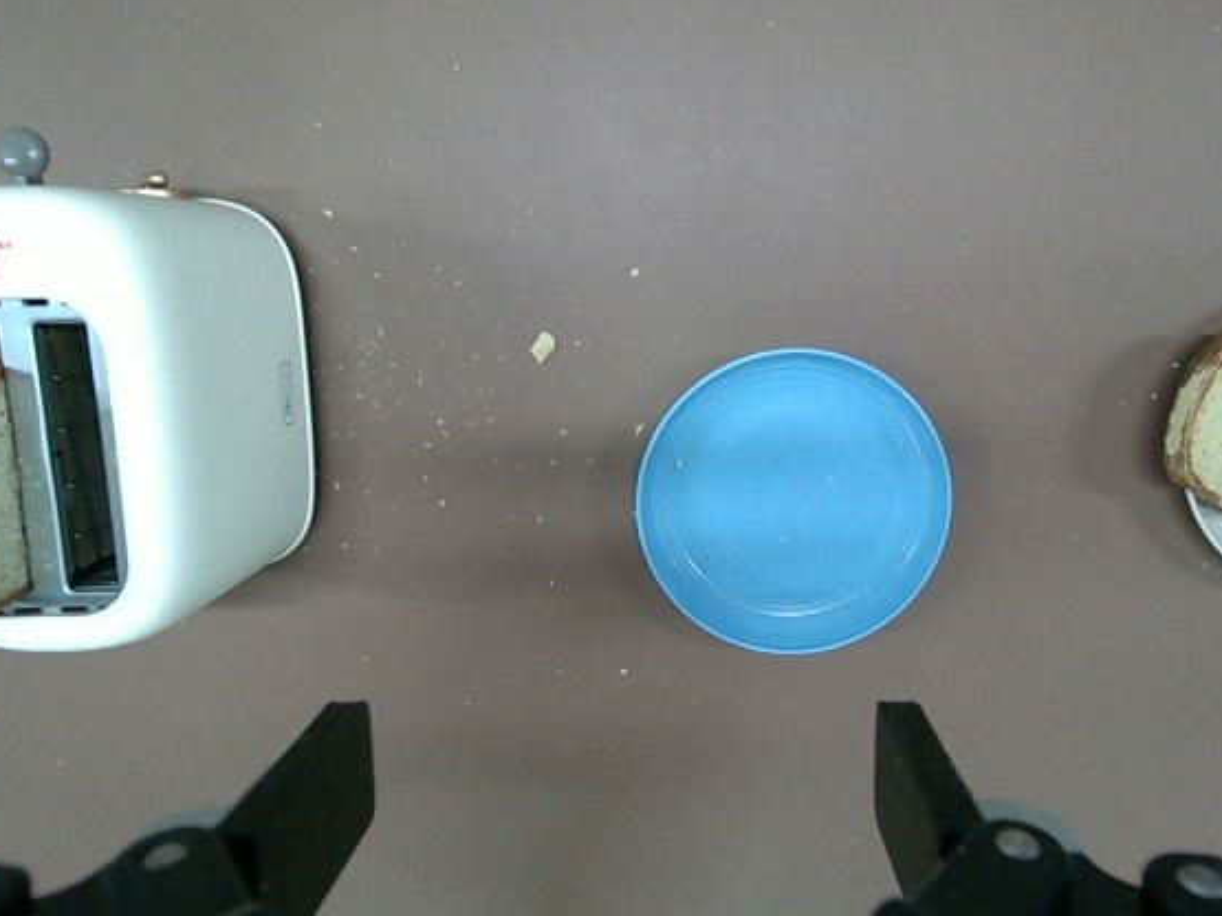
Ranking the blue plate and the toaster by depth, the farther comes out as the blue plate.
The estimated distance from the toaster @ (137, 311) to the blue plate @ (793, 496) is thirty-eight centimetres.
For the blue plate, the width is twenty centimetres.
